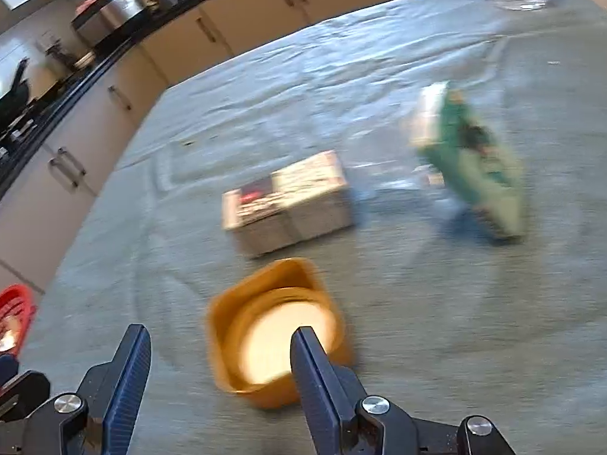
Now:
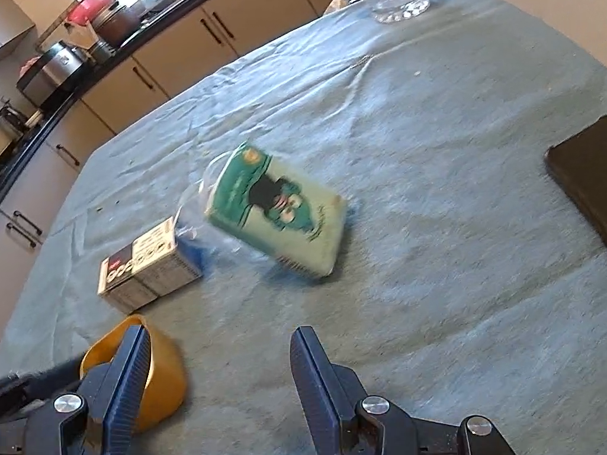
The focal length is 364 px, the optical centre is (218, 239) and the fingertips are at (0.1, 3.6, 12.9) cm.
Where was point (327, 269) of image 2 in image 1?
[516, 230]
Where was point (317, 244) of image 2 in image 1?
[512, 202]
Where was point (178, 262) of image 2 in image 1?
[339, 202]
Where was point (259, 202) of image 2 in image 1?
[466, 146]
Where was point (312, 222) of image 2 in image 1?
[506, 178]
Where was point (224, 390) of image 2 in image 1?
[403, 356]
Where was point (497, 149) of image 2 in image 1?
out of view
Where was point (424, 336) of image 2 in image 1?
[603, 308]
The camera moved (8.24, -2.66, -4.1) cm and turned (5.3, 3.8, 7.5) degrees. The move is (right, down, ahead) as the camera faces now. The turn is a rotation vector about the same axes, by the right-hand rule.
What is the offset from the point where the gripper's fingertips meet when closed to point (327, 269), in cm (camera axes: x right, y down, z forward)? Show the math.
Same point in image 1: (516, 230)
Lens distortion: too large to triangulate
Depth ≈ 19.1 cm
Right of the camera ≈ 5.9 cm
Down from the camera ≈ 1.6 cm
Offset = (right, down, depth) − fingertips = (5.9, 1.6, 19.1) − (0.1, 3.6, 12.9) = (5.8, -2.0, 6.2) cm
Between the fingers? no
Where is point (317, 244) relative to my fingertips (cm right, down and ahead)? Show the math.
Same point in image 1: (512, 202)
Lens distortion: too large to triangulate
Depth ≈ 19.0 cm
Right of the camera = (x − centre x) × depth ÷ focal length = (317 − 218) × 19.0 ÷ 364 = 5.2 cm
Down from the camera = (y − centre y) × depth ÷ focal length = (244 − 239) × 19.0 ÷ 364 = 0.3 cm
Offset = (right, down, depth) − fingertips = (5.2, 0.3, 19.0) − (0.1, 3.6, 12.9) = (5.1, -3.3, 6.1) cm
Between the fingers? no
